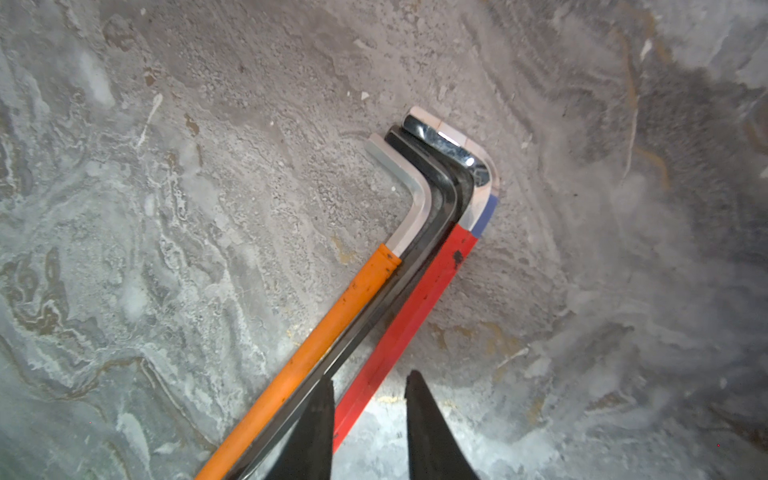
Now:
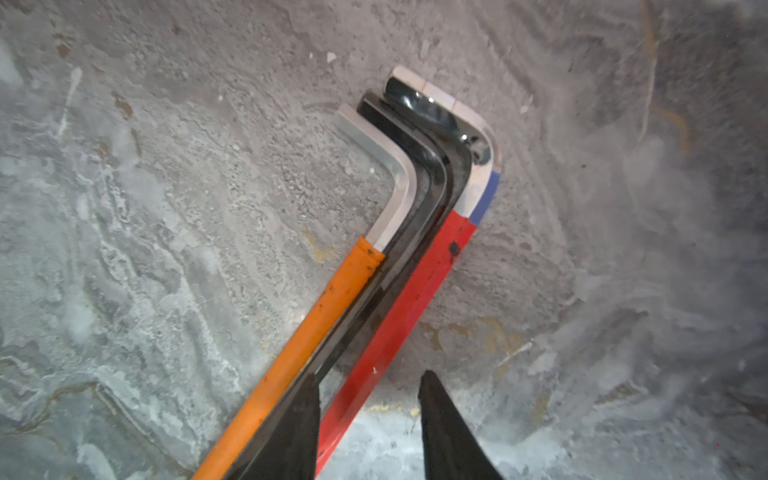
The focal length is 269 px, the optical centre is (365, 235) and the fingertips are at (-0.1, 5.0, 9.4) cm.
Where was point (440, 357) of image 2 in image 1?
[445, 355]
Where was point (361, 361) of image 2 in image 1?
[373, 355]
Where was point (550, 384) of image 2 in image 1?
[544, 388]
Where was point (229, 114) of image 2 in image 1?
[278, 136]
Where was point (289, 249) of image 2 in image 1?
[319, 251]
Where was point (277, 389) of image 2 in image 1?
[299, 374]
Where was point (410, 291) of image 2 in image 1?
[419, 293]
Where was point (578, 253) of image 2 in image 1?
[570, 269]
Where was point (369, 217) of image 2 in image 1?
[388, 228]
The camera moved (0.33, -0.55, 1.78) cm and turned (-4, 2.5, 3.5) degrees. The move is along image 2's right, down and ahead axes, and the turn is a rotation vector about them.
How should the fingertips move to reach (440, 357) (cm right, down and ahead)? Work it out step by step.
Same point in image 1: (445, 355)
Lens distortion: small
Corrected for the turn = (445, 355) rotated by (4, -2.5, -3.5) degrees = (437, 327)
Shift in y = 327 - 357 = -30 px
Pixels from centre = 327 - 235 = 92 px
Depth = (focal length × move down - pixels from centre × move ahead) / shift = (269 × (-0.55) - 92 × 1.78) / (-30) = (-147.95 - 163.76) / (-30) = -311.71 / (-30) = 10.4 cm
Right of the camera ≈ 2.9 cm
Down from the camera ≈ 4.4 cm
Offset = (right, down, depth) - fingertips = (2.9, 4.4, 10.4) - (-0.1, 5.0, 9.4) = (3.0, -0.6, 1.0) cm
Would closing now pinch that exact spot? maybe
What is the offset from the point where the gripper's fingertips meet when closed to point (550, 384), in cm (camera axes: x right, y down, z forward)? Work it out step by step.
Same point in image 1: (544, 388)
Lens distortion: small
Corrected for the turn = (544, 388) rotated by (4, -2.5, -3.5) degrees = (530, 350)
Shift in y = 350 - 384 = -34 px
Pixels from centre = 350 - 235 = 115 px
Depth = (focal length × move down - pixels from centre × move ahead) / shift = (269 × (-0.55) - 115 × 1.78) / (-34) = (-147.95 - 204.7) / (-34) = -352.65 / (-34) = 10.4 cm
Right of the camera ≈ 7.2 cm
Down from the camera ≈ 5.4 cm
Offset = (right, down, depth) - fingertips = (7.2, 5.4, 10.4) - (-0.1, 5.0, 9.4) = (7.3, 0.4, 1.0) cm
Would closing now pinch that exact spot? no
